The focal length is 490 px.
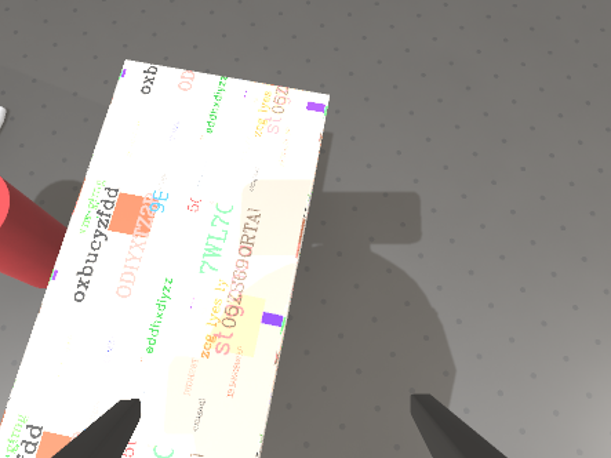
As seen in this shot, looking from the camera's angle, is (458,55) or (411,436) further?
(458,55)

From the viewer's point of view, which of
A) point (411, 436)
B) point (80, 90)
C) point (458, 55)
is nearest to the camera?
point (411, 436)

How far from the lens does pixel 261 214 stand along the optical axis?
172 millimetres

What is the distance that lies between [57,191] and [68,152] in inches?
0.95

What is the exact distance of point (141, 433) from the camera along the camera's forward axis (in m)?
0.15

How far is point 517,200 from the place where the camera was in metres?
0.28

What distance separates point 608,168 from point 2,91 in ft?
1.16

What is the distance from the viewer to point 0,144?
27.2cm

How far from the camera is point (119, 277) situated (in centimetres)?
16.2

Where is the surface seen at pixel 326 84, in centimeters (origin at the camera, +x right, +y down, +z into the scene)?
(1.1, -8.6, 29.6)

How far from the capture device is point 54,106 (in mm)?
281

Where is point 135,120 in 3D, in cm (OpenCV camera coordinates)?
(-6.4, -4.1, 18.1)

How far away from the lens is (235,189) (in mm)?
174

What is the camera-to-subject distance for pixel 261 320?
6.30 inches

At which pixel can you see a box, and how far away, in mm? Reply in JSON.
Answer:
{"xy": [171, 293], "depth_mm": 161}

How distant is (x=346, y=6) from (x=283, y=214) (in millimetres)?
199

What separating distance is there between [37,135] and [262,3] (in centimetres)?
15.9
